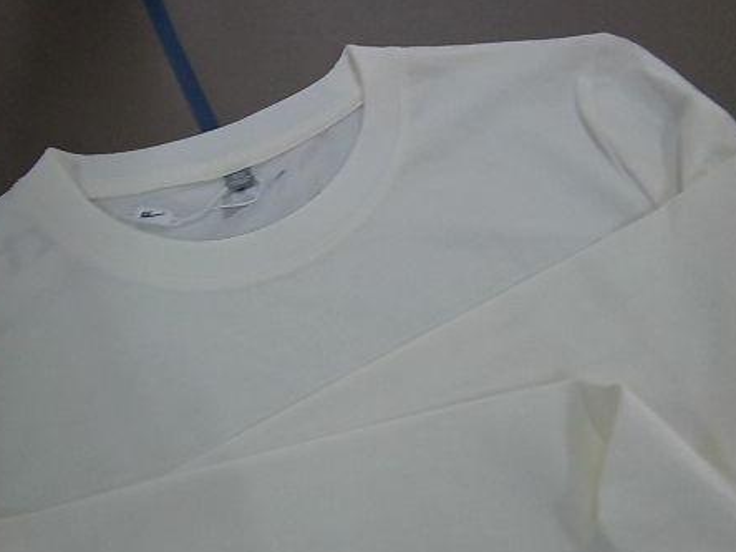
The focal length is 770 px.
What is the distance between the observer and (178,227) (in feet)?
1.264

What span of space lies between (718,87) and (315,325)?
0.836 ft

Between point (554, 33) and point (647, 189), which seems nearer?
point (647, 189)

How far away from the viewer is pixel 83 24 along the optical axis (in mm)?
430

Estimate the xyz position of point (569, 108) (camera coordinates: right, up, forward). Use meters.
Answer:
(0.108, 0.090, 0.410)

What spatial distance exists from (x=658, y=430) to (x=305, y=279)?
0.583 ft

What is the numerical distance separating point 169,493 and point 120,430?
37mm

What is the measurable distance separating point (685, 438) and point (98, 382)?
0.268 meters

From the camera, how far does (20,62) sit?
1.381 ft

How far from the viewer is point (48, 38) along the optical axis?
16.79 inches

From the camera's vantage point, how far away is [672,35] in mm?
427

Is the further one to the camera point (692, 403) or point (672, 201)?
point (672, 201)

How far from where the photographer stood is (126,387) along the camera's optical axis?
35.7cm

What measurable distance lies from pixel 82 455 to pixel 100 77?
0.661 ft

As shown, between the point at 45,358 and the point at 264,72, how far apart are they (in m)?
0.186

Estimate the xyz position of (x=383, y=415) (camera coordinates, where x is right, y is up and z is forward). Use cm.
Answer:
(0.7, -6.3, 35.2)

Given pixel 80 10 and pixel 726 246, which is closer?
pixel 726 246

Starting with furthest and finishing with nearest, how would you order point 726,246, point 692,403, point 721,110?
point 721,110 → point 726,246 → point 692,403

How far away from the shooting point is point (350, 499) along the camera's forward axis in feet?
1.111

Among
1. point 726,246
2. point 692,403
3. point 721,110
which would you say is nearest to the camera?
point 692,403

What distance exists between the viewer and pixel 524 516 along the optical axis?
1.100 ft

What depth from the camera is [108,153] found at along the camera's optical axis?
15.81 inches

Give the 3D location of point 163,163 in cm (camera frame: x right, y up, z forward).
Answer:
(-10.6, 5.8, 39.8)
